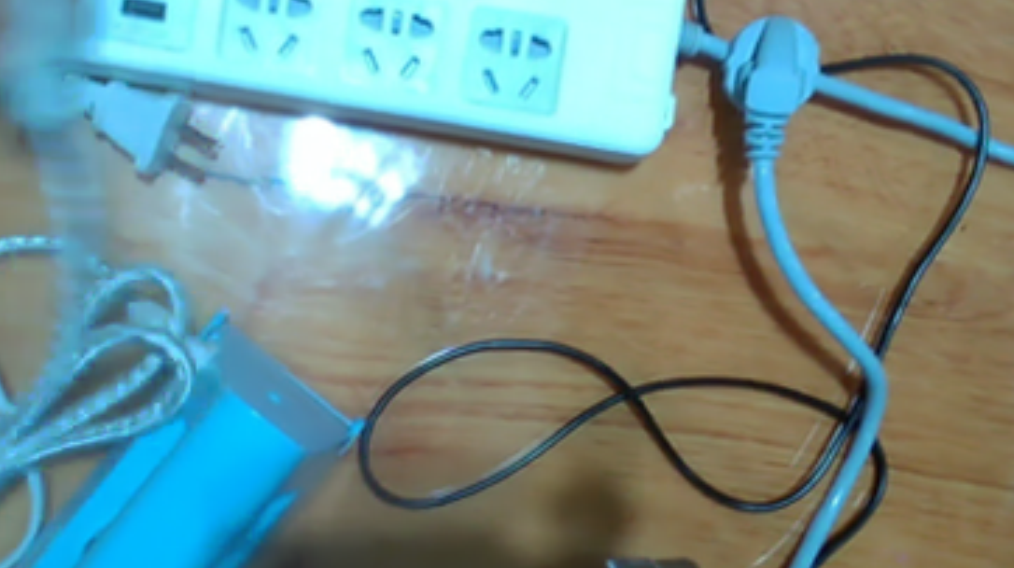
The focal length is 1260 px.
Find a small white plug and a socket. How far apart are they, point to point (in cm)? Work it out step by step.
Small white plug: pixel (135, 118), depth: about 43.9 cm
Socket: pixel (516, 40), depth: about 43.8 cm
Difference across the image: about 13.5 cm
Depth difference = 43.9 - 43.8 = 0.1 cm
Total distance = sqrt(difference across the image^2 + depth difference^2) = sqrt(13.5^2 + 0.1^2) = 13.5 cm
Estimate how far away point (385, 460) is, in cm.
46.6
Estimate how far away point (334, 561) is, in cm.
46.5
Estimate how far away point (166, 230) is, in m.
0.456
